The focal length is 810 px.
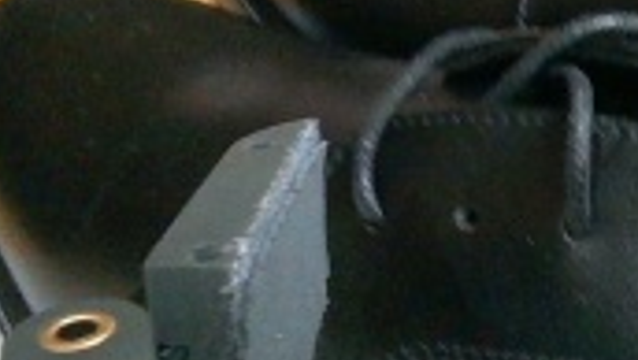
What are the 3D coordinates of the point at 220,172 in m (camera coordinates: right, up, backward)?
(-0.010, 0.001, -0.092)

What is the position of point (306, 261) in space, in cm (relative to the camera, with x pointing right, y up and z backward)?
(-0.1, -0.9, -9.4)

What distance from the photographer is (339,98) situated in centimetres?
14.8

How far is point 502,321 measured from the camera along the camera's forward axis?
0.374ft

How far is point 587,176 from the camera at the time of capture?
9.2 centimetres

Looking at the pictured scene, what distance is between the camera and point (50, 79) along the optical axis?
0.620 feet

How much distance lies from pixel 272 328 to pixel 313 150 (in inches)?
0.98

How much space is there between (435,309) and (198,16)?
0.336 ft

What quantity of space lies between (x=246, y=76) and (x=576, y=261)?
0.271 feet

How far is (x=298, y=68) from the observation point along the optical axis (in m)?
0.17

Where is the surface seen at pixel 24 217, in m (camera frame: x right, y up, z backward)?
(-0.059, -0.007, -0.179)

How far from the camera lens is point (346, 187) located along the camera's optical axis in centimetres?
11.8

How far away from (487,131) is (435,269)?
22mm

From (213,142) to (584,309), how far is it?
7.7 centimetres

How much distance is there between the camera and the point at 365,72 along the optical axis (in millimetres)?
156

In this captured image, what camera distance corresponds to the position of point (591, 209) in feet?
0.31

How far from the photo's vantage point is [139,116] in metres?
0.17
